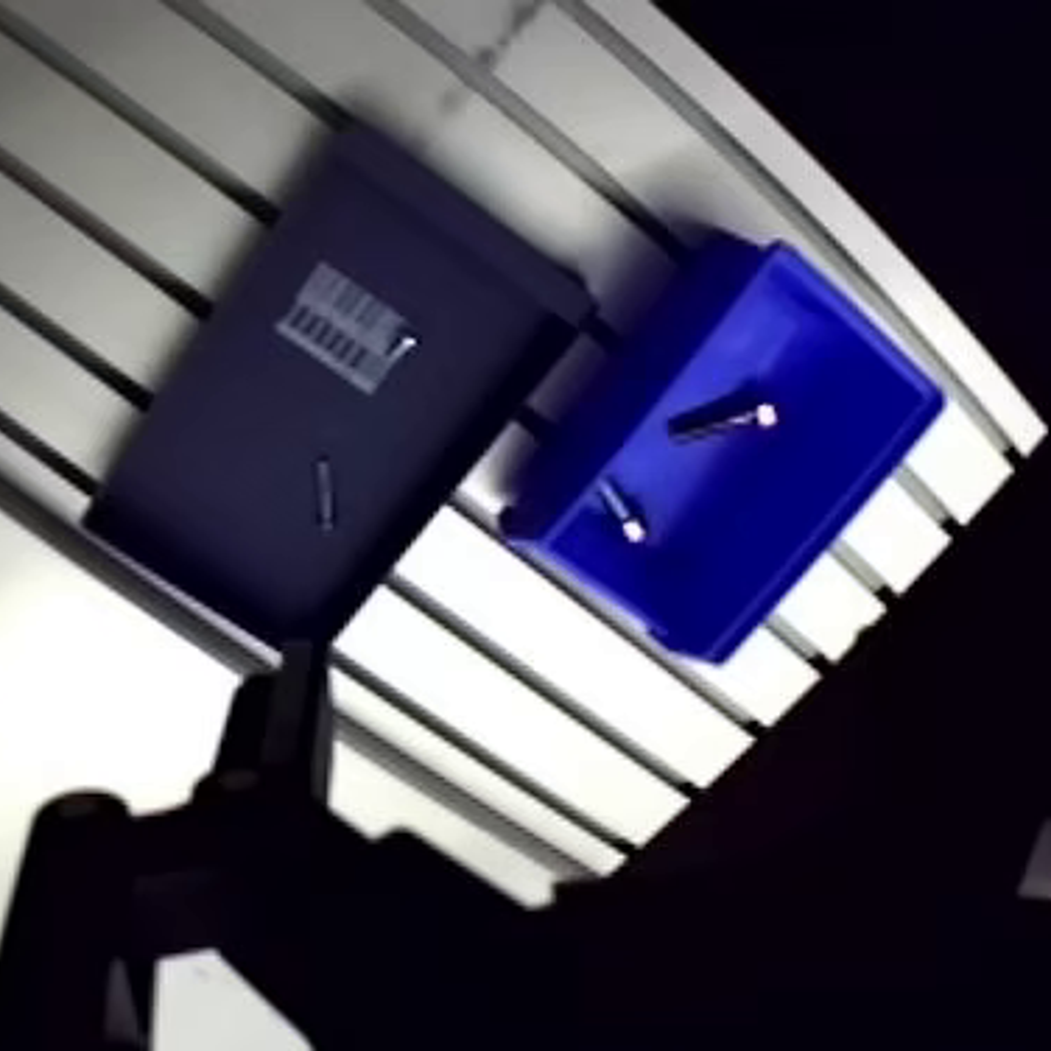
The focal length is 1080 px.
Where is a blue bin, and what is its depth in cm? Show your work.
Pixel: (742, 498)
Edge pixels: (613, 364), (832, 538)
Apparent span = √((832 - 613)² + (538 - 364)²) = 280 px
Actual span ≈ 11.8 cm
Distance = focal length × actual span / apparent span = 1080 × 11.8 / 280 = 45.5 cm
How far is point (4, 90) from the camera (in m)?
0.408
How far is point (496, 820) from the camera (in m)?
0.560
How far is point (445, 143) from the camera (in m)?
0.423
